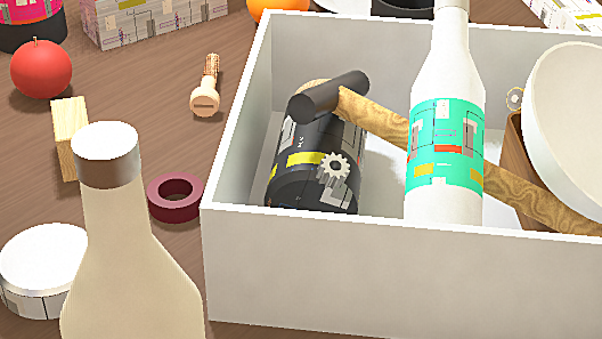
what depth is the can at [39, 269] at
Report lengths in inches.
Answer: 28.3 inches
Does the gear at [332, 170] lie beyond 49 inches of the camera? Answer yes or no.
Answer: no
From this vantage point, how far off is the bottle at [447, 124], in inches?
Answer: 27.2 inches
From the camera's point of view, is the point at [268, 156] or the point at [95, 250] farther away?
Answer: the point at [268, 156]
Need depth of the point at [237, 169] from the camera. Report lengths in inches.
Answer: 29.9 inches
